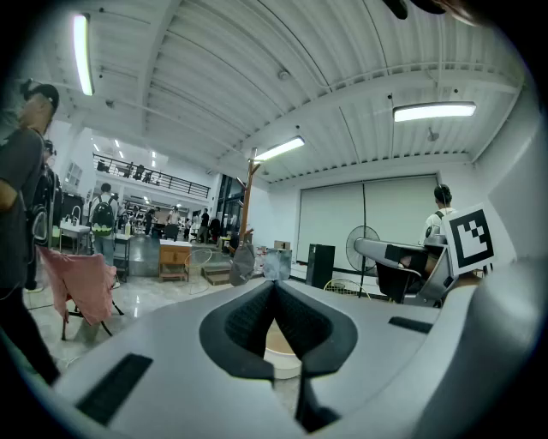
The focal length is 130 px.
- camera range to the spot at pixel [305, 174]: 4.05 m
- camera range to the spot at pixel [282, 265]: 3.56 m
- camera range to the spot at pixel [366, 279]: 2.81 m
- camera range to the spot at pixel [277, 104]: 1.67 m
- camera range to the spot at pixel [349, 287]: 2.74 m
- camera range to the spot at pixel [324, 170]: 3.62 m
